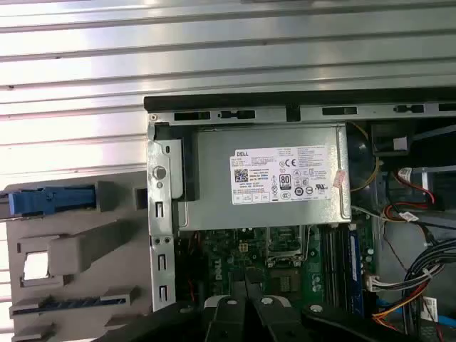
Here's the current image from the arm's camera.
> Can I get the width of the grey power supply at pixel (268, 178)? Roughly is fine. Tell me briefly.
I'd estimate 8 cm.
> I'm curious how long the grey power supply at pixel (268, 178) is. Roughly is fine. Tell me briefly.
I make the grey power supply at pixel (268, 178) about 12 cm.
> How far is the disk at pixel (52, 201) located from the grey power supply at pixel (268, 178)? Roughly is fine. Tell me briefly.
Approximately 19 cm.
